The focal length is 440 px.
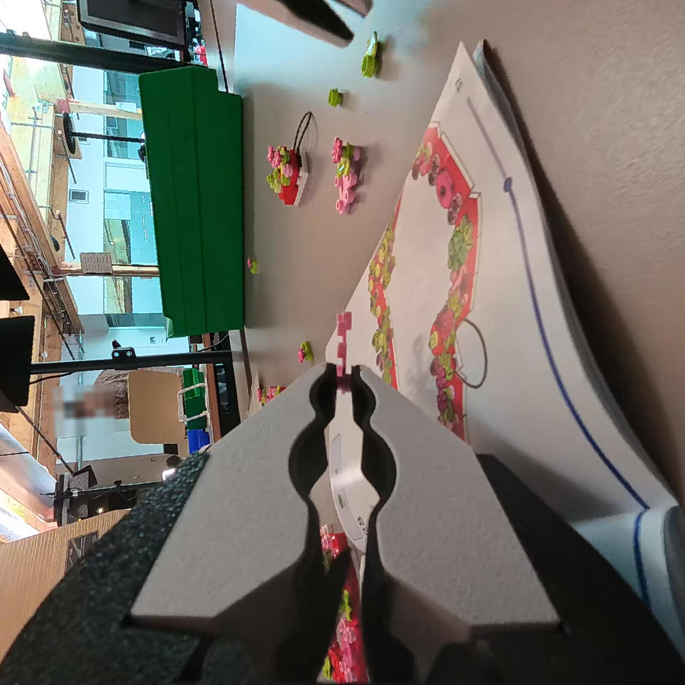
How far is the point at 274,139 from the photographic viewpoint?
385mm

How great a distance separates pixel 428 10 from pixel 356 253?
9.1cm

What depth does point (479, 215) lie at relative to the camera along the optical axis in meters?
0.131

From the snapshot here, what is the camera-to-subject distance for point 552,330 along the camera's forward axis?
9.6 centimetres

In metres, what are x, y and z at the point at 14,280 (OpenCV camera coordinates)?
(-0.516, -0.090, 0.718)

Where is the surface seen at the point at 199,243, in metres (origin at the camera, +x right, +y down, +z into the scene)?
(-0.172, -0.113, 0.558)

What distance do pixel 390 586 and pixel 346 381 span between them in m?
0.077

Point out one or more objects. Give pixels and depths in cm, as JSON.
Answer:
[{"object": "leaf", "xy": [371, 53], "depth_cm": 19.8}, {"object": "open instruction booklet", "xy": [525, 343], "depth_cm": 10.4}, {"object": "green bin", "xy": [200, 206], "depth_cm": 54.2}]

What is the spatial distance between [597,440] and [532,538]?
0.027 m

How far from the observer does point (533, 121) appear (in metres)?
0.116

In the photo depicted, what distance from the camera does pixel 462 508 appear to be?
78mm

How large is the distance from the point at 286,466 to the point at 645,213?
0.084 meters

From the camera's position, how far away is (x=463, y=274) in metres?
0.134

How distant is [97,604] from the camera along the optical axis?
0.059 m

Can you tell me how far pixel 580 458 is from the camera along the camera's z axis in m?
0.090
